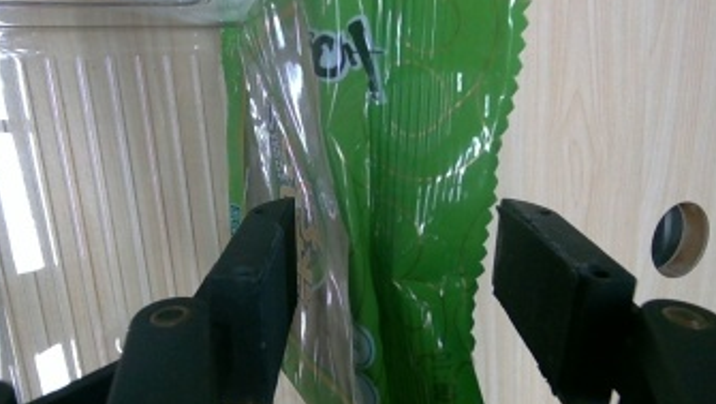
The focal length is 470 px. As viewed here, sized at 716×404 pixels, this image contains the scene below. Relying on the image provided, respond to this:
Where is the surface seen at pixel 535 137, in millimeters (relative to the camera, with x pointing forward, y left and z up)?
(243, -93, 34)

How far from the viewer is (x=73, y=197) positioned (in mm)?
181

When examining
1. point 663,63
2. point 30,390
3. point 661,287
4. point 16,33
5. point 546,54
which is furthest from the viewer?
point 661,287

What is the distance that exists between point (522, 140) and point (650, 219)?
0.352 ft

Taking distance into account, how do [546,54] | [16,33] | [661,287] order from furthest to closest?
[661,287] > [546,54] > [16,33]

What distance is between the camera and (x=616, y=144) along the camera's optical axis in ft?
0.856

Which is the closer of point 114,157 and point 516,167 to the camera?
point 114,157

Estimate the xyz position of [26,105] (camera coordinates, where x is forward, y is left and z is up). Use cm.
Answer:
(17.2, 12.4, 3.6)

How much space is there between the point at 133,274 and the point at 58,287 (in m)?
0.028

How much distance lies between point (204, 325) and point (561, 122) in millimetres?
231

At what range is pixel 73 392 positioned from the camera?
0.063m

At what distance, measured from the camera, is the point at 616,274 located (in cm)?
7.2

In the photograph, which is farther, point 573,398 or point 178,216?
point 178,216

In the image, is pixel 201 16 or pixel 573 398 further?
pixel 201 16

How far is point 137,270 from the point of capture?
0.634 feet

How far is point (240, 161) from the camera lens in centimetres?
18.6

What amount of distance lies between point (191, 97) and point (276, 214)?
0.119 m

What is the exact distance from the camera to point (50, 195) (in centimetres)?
17.9

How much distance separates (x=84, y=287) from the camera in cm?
18.8

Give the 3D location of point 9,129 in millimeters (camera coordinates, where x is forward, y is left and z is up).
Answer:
(171, 130, 27)

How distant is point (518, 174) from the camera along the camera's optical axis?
24.4 centimetres

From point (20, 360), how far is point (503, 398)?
0.789ft

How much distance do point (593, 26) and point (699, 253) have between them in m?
0.169
